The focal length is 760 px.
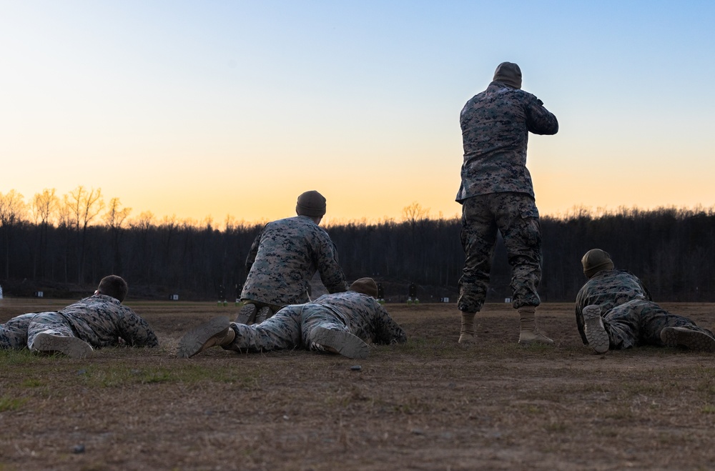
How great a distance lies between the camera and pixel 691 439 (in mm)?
2795

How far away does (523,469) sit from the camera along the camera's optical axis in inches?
92.2

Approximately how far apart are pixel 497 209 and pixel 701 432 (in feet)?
14.5

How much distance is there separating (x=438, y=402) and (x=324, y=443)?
1.03m

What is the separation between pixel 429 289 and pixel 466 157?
63.9 meters

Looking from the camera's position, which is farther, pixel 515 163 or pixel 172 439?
pixel 515 163

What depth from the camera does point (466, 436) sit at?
2842 millimetres

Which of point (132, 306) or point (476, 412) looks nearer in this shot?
point (476, 412)

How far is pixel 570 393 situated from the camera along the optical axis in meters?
3.94

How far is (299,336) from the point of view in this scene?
242 inches

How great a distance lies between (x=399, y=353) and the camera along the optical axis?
6230 mm

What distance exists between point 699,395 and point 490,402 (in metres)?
1.14

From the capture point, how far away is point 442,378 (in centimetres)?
455

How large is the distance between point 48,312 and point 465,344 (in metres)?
3.81

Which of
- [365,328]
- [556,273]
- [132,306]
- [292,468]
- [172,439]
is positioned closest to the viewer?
[292,468]

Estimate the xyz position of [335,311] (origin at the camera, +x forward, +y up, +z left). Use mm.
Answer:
(6348, -638, 182)

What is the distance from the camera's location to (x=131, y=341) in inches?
288

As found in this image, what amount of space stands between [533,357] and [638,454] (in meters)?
3.60

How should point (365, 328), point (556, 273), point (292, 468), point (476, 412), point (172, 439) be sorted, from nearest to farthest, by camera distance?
point (292, 468)
point (172, 439)
point (476, 412)
point (365, 328)
point (556, 273)

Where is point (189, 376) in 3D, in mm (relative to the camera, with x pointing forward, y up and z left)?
(4477, -828, 990)

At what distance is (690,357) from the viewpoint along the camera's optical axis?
6.11m

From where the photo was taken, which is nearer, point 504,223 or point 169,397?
point 169,397

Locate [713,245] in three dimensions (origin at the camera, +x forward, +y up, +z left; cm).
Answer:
(7744, -102, -3619)
